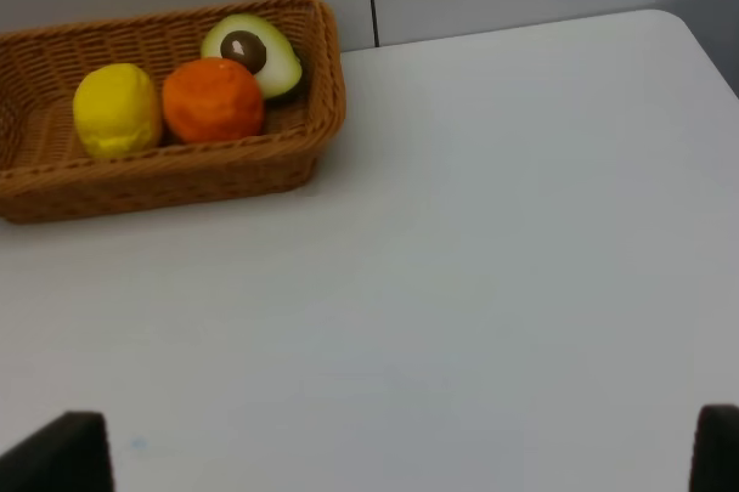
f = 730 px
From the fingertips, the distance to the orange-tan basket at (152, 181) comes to 17.0 inches.
